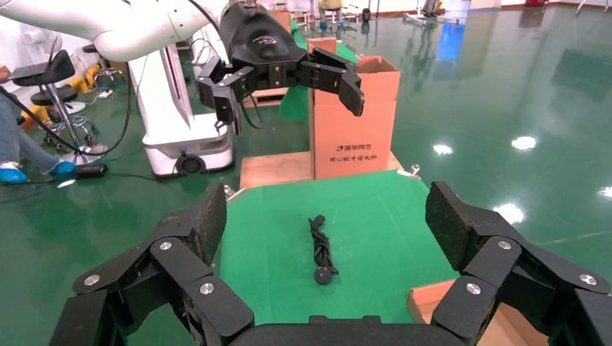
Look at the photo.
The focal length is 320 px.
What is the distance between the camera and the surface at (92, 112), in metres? 3.242 m
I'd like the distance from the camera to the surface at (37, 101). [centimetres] 255.1 cm
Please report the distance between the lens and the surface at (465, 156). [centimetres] 210.0 cm
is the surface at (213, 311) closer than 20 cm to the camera yep
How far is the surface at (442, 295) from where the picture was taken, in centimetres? 60.4 cm
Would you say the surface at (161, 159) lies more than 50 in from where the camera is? yep
